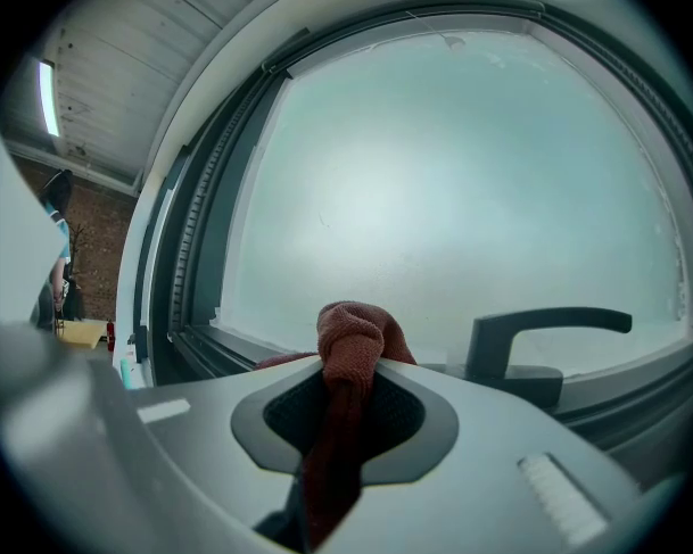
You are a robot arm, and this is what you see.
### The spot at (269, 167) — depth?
0.280 m.

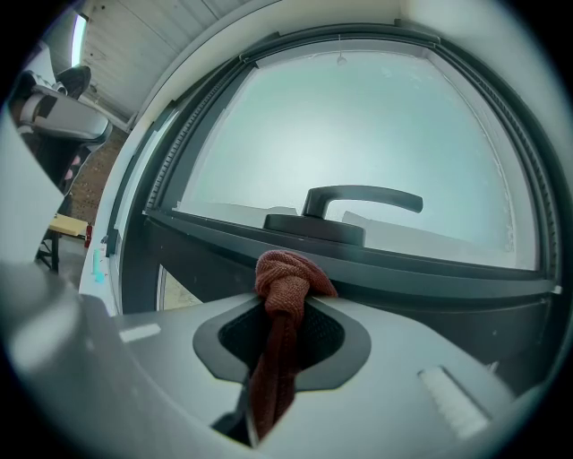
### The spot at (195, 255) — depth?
0.154 m.

